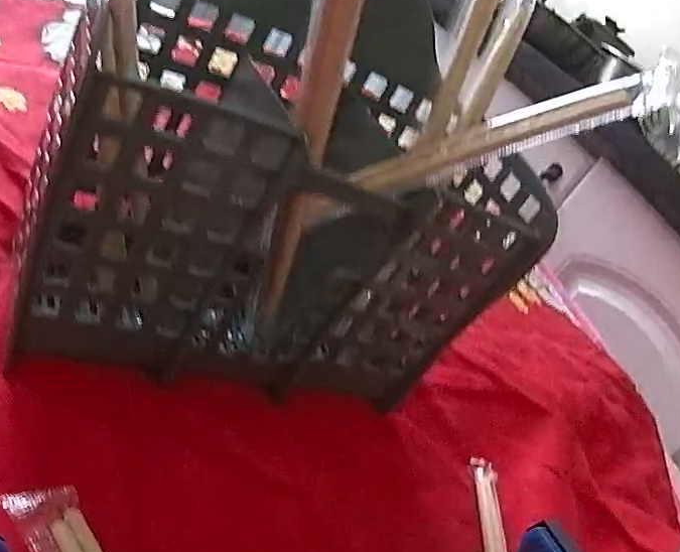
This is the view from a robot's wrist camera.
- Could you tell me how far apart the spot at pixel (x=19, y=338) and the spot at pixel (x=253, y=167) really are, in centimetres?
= 9.2
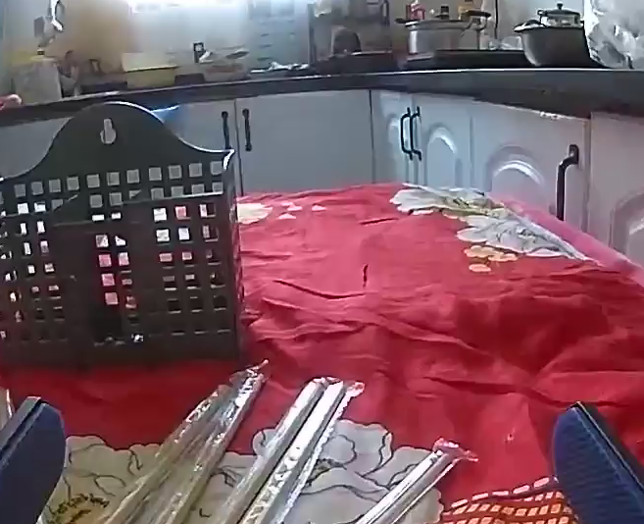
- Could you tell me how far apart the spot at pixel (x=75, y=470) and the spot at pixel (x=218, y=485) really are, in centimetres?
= 7.0
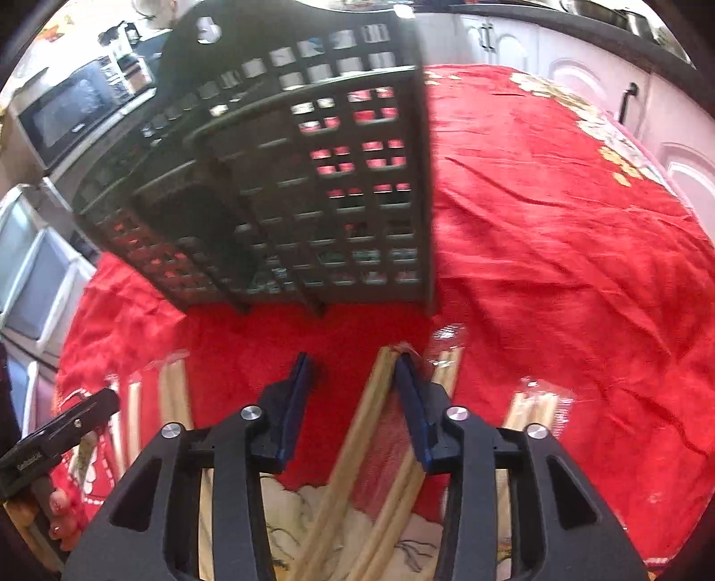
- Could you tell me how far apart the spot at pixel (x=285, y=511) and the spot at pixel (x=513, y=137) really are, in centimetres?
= 30.9
